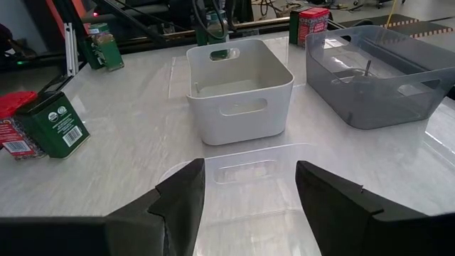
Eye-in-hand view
Would a person carrying the green-lidded jar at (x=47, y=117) over to the white bin at (x=239, y=98) have to move it toward the right or the left side of the photo?
Answer:
right
Hey, if I nudge the gripper 160 millimetres forward, are the fingertips going to end up past the green-lidded jar? Return a boolean.
Answer:
false
Quick check: if the gripper pushes 110 millimetres straight ahead, do the fingertips go beyond the white bin at (x=239, y=98)? Return a boolean.
Answer:
false
